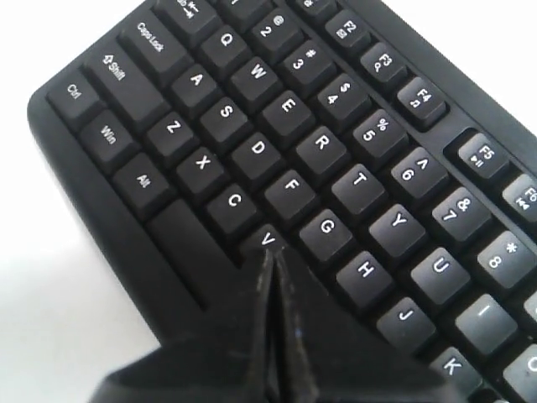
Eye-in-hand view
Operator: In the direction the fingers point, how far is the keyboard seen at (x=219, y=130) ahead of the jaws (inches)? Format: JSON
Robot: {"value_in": 2.0}
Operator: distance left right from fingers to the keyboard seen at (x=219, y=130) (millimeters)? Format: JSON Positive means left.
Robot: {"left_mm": 19}
